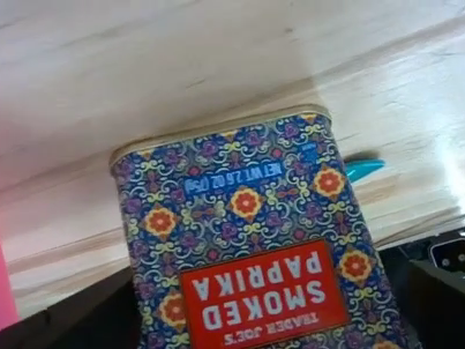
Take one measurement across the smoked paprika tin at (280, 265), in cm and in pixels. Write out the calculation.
True span ≈ 5.7 cm
Edge pixels: (138, 298), (372, 245)
Apparent span = √((372 − 138)² + (298 − 245)²) = 240 px
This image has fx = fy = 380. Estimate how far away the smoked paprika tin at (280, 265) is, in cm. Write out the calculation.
Depth = focal length × true span / apparent span = 380 × 5.7 / 240 = 9.0 cm
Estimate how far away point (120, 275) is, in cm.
9.5
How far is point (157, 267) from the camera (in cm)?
8.8
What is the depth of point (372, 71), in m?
0.098
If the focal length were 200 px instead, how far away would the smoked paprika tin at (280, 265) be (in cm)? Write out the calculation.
Depth = focal length × true span / apparent span = 200 × 5.7 / 240 = 4.8 cm
